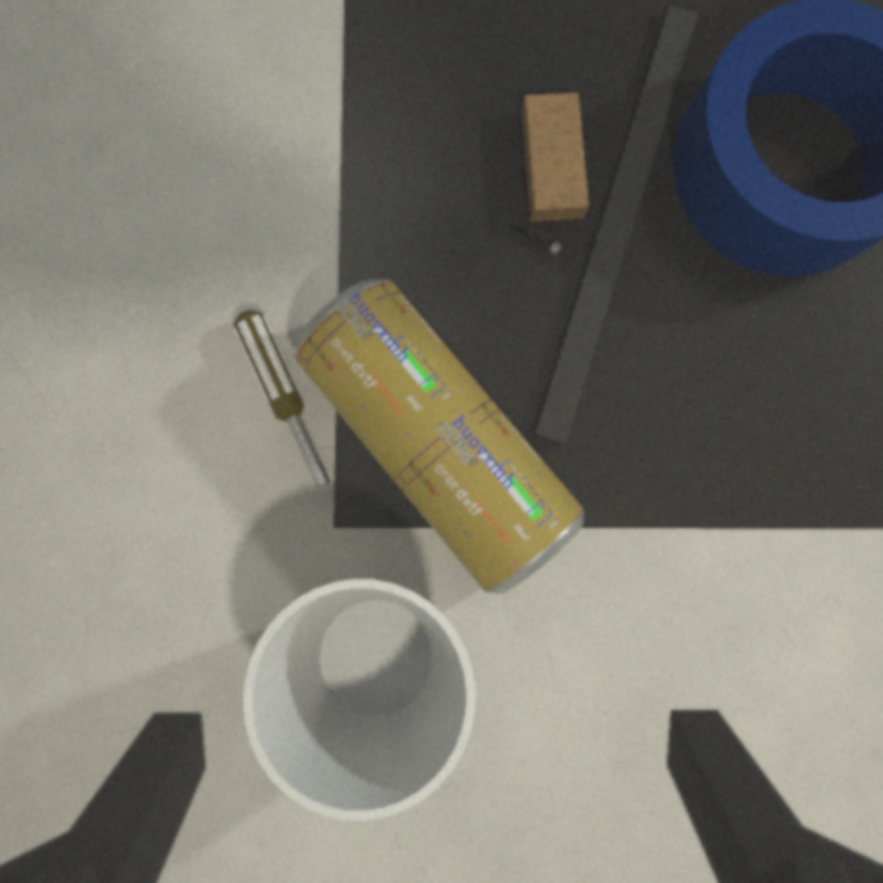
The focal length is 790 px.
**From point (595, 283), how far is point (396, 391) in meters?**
~0.12 metres

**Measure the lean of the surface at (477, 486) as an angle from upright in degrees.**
~83 degrees

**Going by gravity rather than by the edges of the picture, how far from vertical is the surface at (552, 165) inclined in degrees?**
~90 degrees

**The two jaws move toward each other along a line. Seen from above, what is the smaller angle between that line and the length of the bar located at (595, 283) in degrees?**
~72 degrees

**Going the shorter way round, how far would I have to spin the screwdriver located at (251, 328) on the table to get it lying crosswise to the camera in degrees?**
~64 degrees

